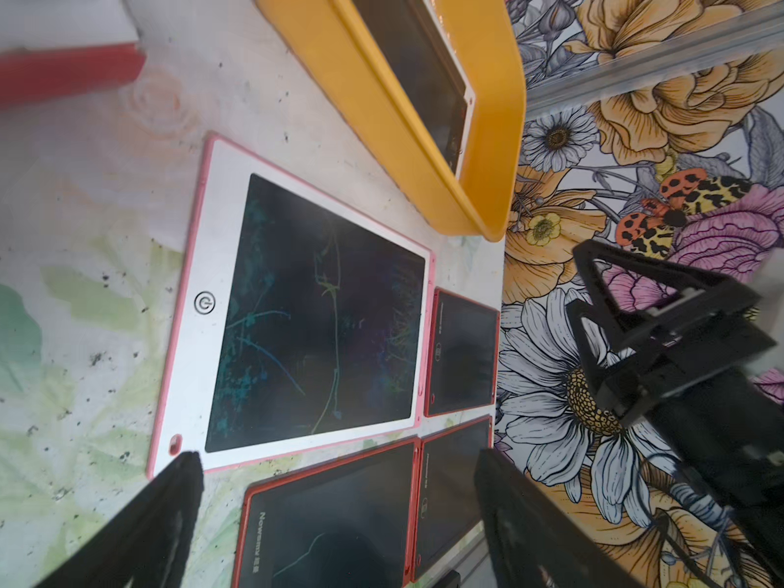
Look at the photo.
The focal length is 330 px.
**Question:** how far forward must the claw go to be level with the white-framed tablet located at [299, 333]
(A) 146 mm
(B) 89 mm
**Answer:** A

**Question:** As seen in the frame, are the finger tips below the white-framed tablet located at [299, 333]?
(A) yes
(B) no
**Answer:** A

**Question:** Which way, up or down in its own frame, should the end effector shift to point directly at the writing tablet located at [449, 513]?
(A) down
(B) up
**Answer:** A

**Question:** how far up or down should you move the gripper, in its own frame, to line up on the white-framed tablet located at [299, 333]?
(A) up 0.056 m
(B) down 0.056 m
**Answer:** B

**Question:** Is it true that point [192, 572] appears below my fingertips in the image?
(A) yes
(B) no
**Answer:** A

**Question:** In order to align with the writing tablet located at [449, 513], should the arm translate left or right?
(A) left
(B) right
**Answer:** B

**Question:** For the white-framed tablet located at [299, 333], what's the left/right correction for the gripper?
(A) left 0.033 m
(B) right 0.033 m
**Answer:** A

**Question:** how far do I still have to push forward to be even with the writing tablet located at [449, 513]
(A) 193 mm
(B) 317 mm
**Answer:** A

